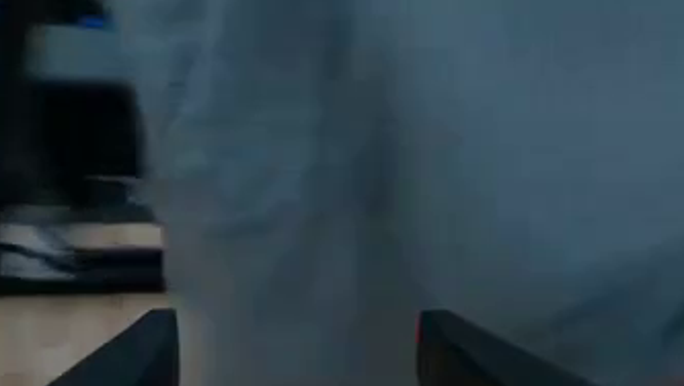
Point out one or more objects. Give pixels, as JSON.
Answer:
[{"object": "grey shirt", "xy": [440, 118]}]

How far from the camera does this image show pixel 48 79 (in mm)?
931

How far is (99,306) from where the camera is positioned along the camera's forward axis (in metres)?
0.628

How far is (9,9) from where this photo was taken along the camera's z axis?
1.728 feet

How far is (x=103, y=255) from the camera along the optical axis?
0.699 m

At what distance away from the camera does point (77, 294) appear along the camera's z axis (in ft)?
2.104
